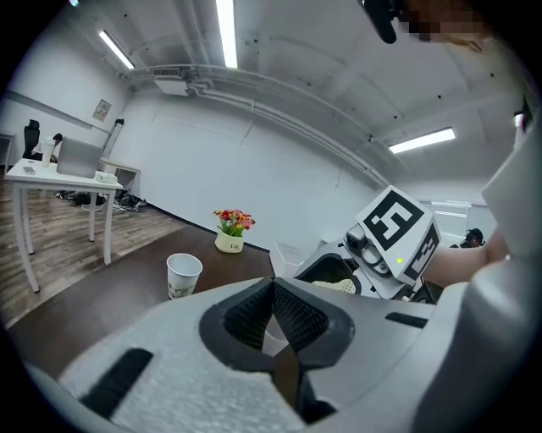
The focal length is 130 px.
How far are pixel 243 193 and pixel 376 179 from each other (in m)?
3.325

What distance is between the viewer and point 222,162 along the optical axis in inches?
99.68

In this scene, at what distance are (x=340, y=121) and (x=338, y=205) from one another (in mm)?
2002

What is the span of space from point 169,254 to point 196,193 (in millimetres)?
2593

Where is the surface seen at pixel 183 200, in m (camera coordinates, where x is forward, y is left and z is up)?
(2.485, 1.916, 0.320)

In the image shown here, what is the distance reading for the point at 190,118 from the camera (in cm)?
229.2

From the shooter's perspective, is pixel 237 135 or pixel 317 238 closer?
pixel 237 135

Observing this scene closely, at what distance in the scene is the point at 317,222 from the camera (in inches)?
115.96

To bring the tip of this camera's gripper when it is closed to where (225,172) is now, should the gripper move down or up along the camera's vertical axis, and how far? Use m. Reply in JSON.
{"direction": "up", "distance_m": 0.979}

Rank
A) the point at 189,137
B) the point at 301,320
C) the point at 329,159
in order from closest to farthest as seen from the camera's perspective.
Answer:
the point at 301,320
the point at 189,137
the point at 329,159

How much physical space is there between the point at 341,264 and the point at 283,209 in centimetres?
265.2

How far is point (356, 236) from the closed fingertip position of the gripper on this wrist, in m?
0.101

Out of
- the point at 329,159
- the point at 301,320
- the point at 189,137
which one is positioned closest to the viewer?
the point at 301,320

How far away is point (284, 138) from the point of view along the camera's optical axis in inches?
105.47

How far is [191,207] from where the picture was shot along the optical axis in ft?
8.308

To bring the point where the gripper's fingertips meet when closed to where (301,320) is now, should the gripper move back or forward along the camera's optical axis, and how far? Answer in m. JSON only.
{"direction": "back", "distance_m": 0.046}

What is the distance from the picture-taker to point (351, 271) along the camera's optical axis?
0.531ft

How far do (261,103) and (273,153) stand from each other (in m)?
1.064

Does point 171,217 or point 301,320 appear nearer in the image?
point 301,320

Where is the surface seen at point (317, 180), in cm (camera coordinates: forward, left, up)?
(286.0, -110.2, 82.5)

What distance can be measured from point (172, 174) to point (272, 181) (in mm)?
2268

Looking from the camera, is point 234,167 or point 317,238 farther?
point 317,238

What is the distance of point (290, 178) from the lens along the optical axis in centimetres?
276.9

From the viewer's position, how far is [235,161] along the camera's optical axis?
257.0 centimetres

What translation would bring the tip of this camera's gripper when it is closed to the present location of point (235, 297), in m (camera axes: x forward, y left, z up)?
(-0.040, 0.030, 0.002)

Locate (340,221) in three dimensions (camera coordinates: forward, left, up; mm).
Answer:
(3032, -1806, -171)

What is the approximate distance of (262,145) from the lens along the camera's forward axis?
2621 millimetres
